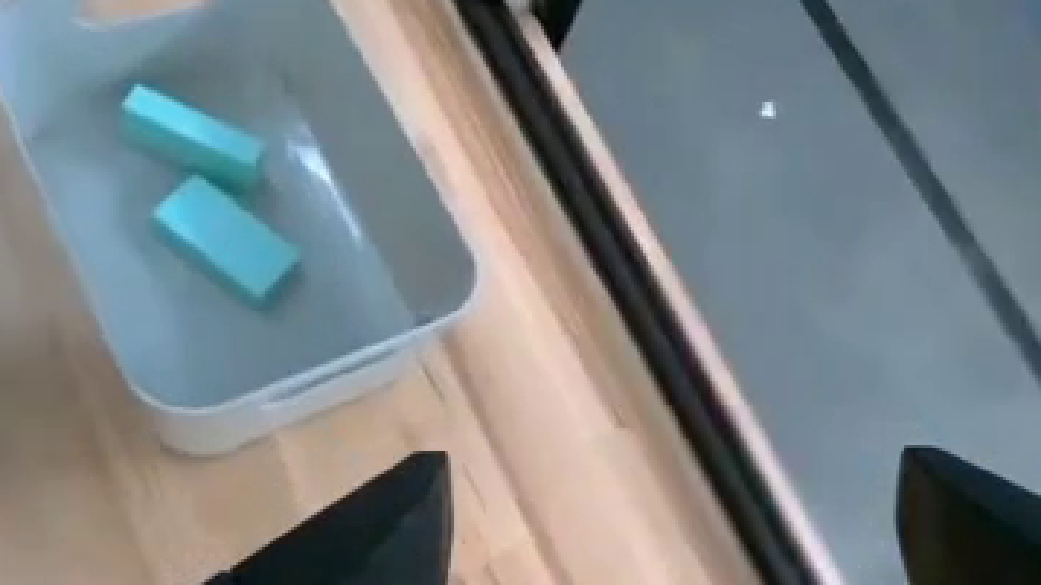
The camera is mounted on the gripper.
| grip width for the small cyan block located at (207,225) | 3 cm |
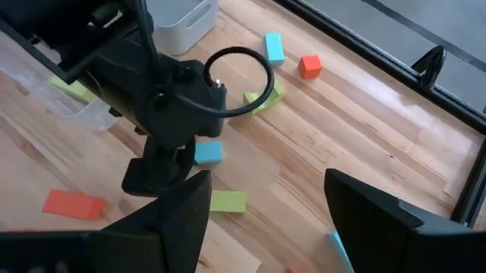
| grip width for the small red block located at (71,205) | 3 cm |
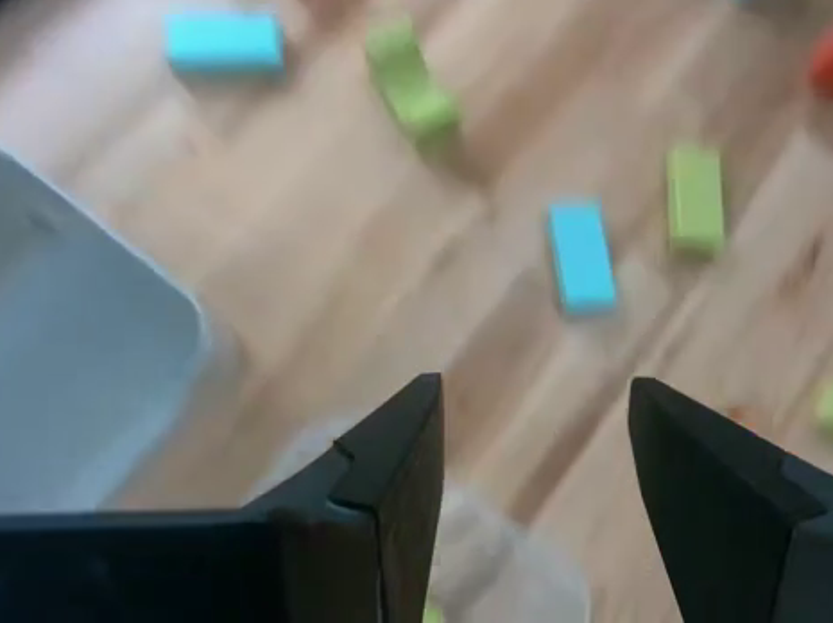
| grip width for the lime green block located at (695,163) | 3 cm |
